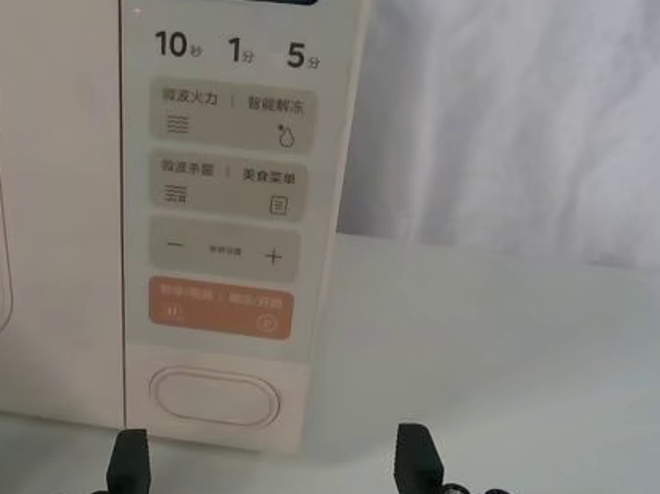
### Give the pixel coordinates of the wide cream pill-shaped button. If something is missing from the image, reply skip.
(214,398)

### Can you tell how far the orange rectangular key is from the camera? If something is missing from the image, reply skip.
25.1 centimetres

